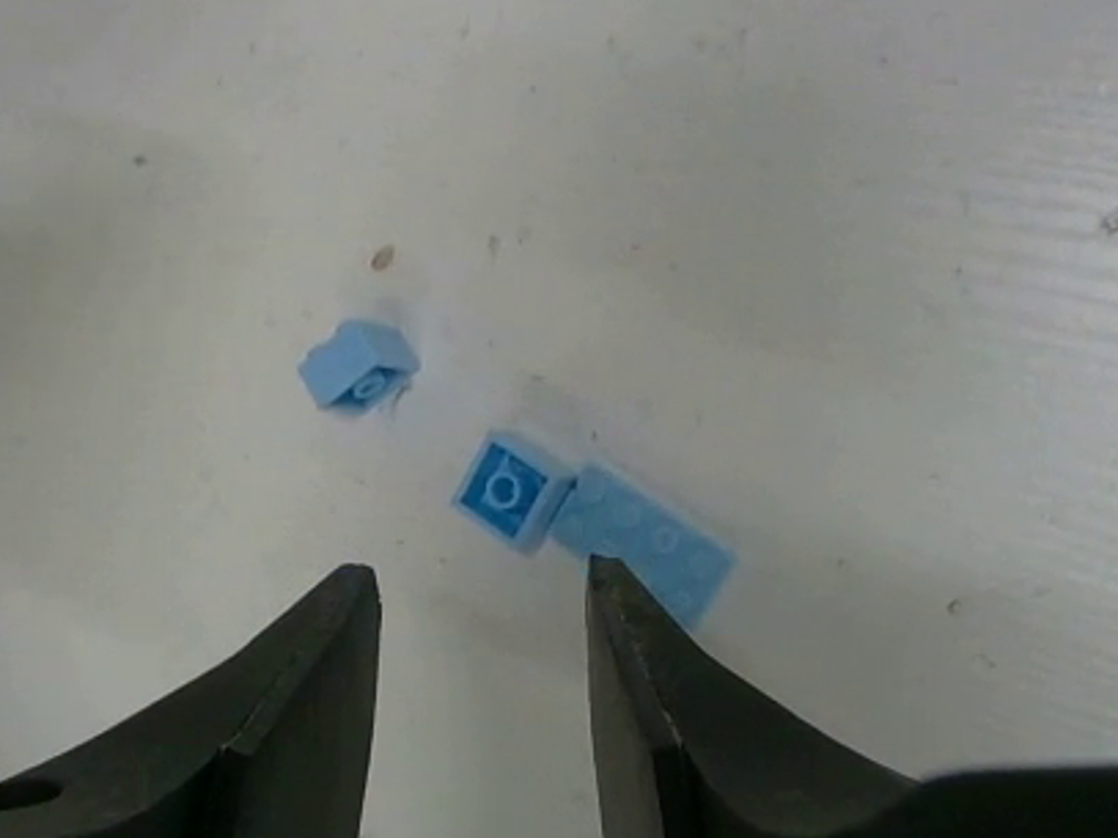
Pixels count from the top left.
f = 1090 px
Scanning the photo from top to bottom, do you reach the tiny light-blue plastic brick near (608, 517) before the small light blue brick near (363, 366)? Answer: no
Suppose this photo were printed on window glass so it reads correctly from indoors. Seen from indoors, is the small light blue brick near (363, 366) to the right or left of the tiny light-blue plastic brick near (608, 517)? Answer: left
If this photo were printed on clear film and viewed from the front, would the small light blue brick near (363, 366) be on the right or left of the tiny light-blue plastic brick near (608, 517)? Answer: left
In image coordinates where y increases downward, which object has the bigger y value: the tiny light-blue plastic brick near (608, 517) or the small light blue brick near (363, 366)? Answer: the tiny light-blue plastic brick
